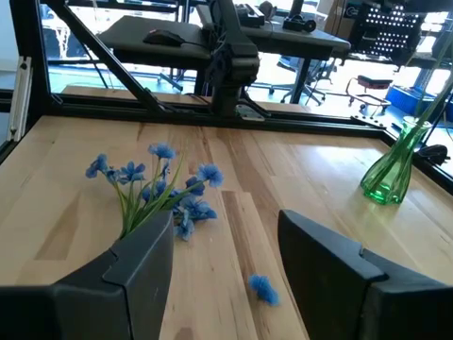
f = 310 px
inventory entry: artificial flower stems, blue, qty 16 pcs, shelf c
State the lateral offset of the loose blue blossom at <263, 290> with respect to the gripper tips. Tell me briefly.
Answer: It's 49 mm right.
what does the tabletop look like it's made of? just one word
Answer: wood
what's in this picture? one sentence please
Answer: a gripper is held over a wooden tabletop with some blue flowers on it and a green glass vase off to the right.
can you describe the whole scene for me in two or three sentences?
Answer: two dark gripper fingers reach over a light wooden surface where a bunch of blue flowers with green stems is lying, with a single blue bloom apart from it. a green glass vase with stems in it stands on the right. behind the table there's a black frame, dark equipment and a bright room with desks and chairs.
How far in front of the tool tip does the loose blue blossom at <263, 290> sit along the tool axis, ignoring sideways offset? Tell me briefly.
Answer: 148 mm in the pointing direction.
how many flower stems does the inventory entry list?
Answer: 16 pcs
